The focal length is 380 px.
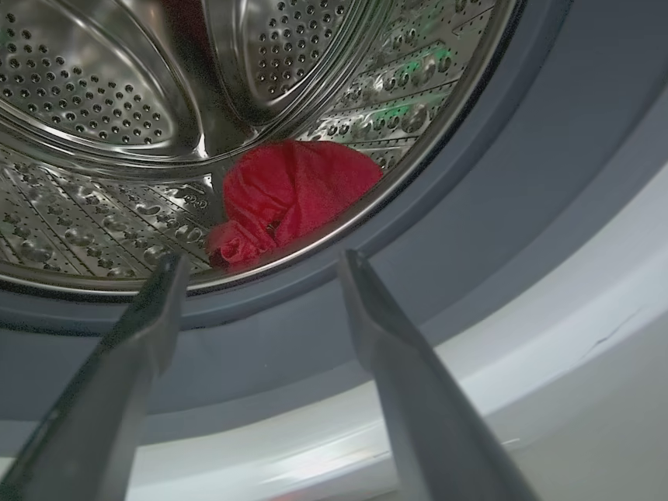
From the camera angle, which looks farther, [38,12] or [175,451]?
[38,12]

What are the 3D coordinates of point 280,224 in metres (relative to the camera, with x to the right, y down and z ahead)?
(-0.046, -0.022, 0.320)

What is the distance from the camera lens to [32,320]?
16.5cm

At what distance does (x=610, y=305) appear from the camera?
22.6cm

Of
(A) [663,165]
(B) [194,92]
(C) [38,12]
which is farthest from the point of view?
(B) [194,92]

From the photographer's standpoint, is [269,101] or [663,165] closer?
[663,165]

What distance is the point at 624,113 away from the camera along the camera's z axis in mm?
147

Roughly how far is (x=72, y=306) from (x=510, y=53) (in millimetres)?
250

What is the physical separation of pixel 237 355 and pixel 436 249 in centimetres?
11.7

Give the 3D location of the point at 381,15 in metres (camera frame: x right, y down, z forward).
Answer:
(0.056, -0.278, 0.456)

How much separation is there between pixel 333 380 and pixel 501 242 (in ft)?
0.330

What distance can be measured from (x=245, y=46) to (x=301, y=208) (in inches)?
10.40

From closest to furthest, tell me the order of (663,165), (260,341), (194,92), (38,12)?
(663,165) → (260,341) → (38,12) → (194,92)

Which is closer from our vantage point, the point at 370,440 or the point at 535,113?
the point at 535,113

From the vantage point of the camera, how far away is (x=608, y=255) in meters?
0.201

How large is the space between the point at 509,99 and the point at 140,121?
42.0 cm

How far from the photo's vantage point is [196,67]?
441 mm

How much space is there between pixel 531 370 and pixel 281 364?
0.151 metres

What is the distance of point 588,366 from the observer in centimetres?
24.0

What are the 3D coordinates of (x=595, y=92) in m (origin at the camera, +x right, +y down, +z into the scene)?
(0.098, -0.060, 0.157)

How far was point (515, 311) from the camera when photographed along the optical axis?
8.51 inches

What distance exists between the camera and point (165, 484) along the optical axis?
0.743 ft

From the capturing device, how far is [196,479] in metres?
0.234
